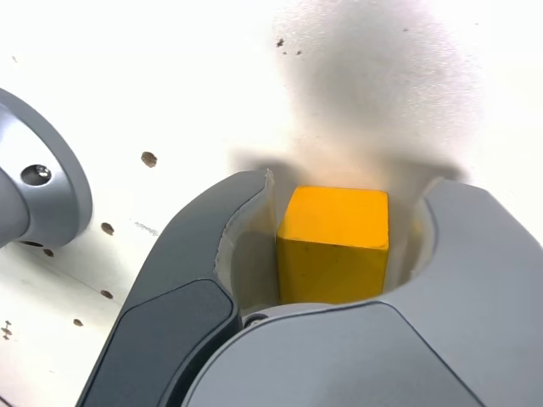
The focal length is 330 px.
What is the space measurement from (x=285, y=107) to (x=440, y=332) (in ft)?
0.34

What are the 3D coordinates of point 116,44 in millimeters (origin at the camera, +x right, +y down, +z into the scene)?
(-65, -68, 140)

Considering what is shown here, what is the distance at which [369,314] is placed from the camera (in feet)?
0.20

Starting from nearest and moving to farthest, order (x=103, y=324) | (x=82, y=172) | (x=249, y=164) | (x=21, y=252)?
(x=249, y=164), (x=82, y=172), (x=21, y=252), (x=103, y=324)

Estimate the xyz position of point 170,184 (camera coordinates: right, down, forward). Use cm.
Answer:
(-5.1, -1.0, 17.4)

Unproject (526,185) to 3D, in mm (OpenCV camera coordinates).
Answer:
(99, -7, 126)

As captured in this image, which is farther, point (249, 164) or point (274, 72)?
point (249, 164)

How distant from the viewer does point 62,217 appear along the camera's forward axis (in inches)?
7.53

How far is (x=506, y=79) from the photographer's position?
110 mm

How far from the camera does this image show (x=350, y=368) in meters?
0.05

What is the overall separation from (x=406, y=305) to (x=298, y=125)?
0.307 feet

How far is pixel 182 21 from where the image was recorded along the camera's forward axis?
0.13 metres

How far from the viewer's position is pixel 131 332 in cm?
6.8

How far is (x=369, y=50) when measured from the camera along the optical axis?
0.12 meters

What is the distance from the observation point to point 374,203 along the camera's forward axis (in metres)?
0.14

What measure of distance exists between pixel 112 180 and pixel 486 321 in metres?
0.18

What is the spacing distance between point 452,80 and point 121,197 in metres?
0.17

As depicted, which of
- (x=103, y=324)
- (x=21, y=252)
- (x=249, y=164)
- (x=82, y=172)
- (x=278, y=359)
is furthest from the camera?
(x=103, y=324)

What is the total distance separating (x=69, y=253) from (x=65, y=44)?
14.7 cm

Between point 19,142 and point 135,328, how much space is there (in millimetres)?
151

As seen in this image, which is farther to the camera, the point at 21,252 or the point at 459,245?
the point at 21,252

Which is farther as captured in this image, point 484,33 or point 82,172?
point 82,172

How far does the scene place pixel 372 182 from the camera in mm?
143
